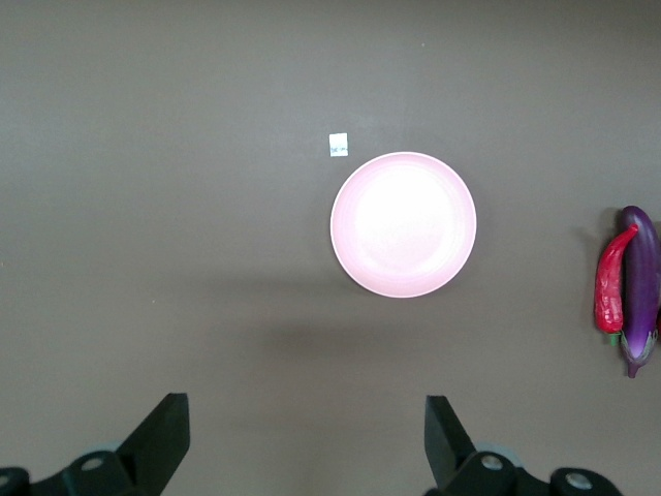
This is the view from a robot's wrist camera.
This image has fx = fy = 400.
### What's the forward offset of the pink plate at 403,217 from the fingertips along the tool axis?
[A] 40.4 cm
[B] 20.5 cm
[A] 40.4 cm

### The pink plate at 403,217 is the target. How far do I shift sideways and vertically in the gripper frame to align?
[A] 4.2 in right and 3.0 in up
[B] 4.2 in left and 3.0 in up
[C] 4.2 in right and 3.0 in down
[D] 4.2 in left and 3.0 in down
[A] 4.2 in right and 3.0 in up

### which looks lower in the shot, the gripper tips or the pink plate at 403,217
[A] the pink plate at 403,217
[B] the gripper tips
[B] the gripper tips

